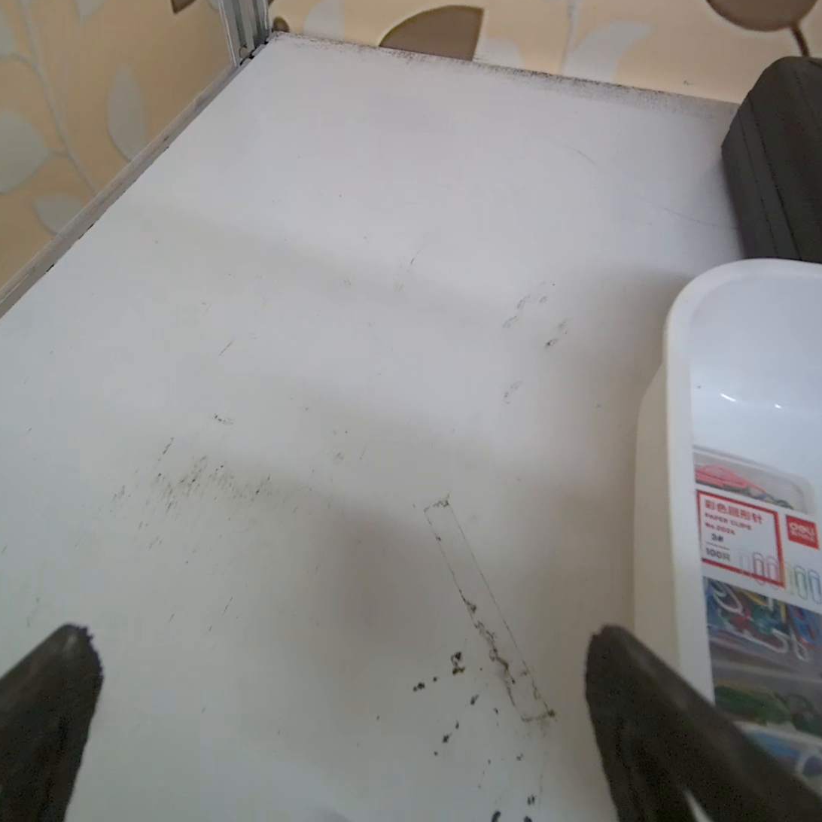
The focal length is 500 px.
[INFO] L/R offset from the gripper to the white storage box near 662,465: right 10.7 centimetres
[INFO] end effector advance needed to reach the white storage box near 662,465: 7.5 centimetres
